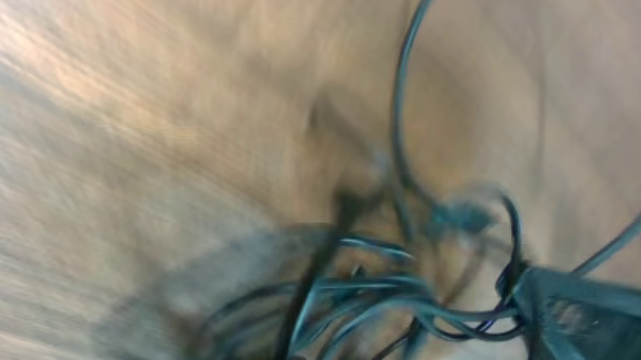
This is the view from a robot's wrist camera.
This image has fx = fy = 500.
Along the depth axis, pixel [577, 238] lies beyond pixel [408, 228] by 9.8 cm.
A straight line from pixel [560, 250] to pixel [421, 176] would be 15.4 cm long.
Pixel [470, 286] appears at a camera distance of 31.0 cm.
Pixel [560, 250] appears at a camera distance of 36.0 cm.
